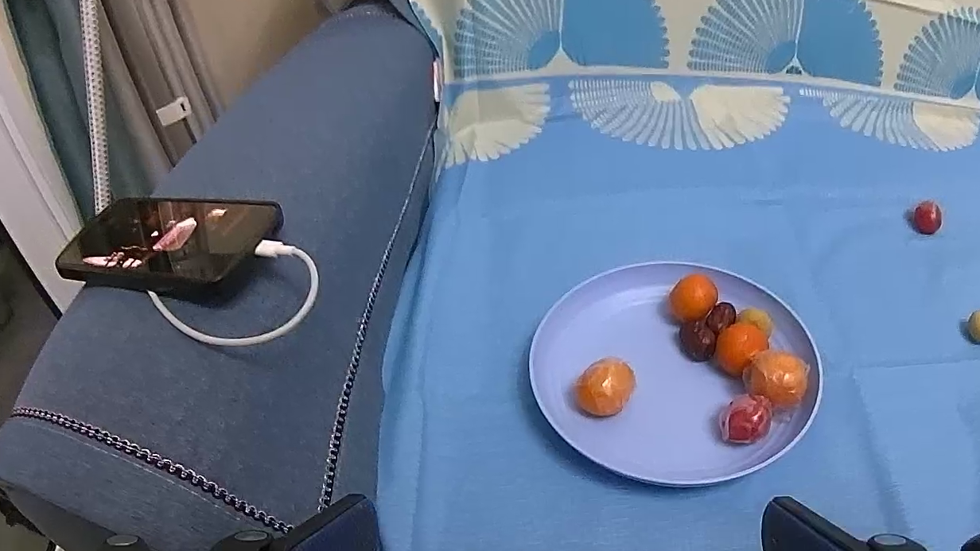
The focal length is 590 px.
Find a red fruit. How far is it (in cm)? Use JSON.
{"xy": [748, 417], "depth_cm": 35.2}
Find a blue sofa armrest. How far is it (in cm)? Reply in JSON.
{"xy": [164, 438], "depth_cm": 22.4}
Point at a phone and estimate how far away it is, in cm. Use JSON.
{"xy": [177, 248], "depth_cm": 27.7}
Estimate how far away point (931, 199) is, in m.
0.531
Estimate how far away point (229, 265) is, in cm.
26.9
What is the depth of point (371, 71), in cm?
51.8
